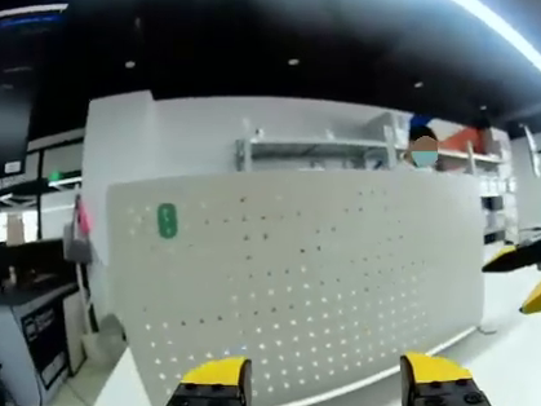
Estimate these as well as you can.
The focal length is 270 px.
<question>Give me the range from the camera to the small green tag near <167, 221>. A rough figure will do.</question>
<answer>~0.3 m</answer>
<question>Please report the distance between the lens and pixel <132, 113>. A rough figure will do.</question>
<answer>~2.6 m</answer>
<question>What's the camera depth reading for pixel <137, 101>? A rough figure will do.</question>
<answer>~2.6 m</answer>
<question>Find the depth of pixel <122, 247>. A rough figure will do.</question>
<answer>~0.3 m</answer>
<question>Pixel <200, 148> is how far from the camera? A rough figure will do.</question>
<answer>~2.8 m</answer>
